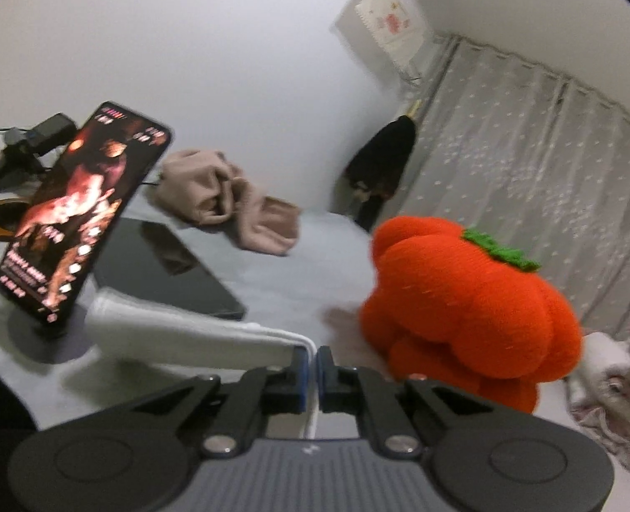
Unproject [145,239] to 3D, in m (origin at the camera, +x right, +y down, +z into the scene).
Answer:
(-0.236, -0.026, 0.389)

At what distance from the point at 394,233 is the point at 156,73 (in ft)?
4.575

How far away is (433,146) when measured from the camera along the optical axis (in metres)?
2.305

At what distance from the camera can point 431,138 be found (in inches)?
91.23

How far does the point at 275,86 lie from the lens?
1.633 m

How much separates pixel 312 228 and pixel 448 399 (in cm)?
102.4

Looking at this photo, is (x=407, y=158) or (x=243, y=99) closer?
(x=243, y=99)

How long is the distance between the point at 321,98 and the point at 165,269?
192.4 cm

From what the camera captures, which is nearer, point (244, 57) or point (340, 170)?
point (244, 57)

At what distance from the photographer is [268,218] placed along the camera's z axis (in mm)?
649

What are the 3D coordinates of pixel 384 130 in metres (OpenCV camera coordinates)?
(0.551, -1.002, 2.290)

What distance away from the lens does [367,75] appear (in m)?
2.075

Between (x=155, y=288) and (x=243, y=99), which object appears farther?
(x=243, y=99)

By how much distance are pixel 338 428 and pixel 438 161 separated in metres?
2.434

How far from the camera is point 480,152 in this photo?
2.093 m

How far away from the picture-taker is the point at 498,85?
198.6cm

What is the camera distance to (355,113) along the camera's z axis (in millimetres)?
2205

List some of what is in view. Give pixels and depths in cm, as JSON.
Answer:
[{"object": "stand", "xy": [50, 340], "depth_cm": 16.9}, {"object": "beige cloth", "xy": [226, 203], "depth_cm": 57.2}, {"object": "dark tablet", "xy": [163, 270], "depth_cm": 34.3}]
